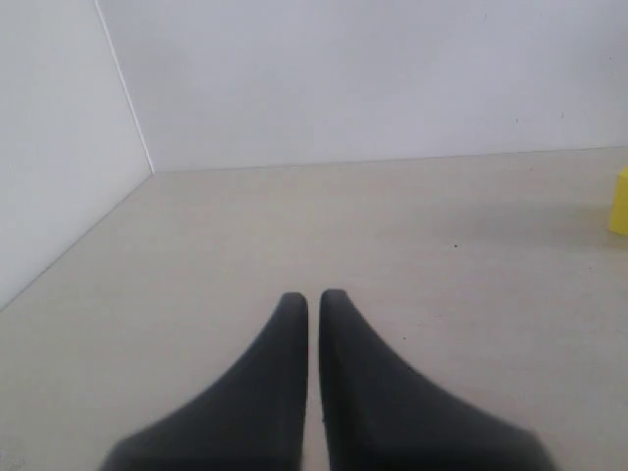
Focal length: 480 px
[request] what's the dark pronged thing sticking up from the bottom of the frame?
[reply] It's the gripper's fingers.
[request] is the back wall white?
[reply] Yes, the back wall is white.
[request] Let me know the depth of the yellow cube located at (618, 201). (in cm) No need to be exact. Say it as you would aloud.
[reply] forty-six centimetres
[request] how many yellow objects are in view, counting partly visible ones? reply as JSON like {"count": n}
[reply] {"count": 1}
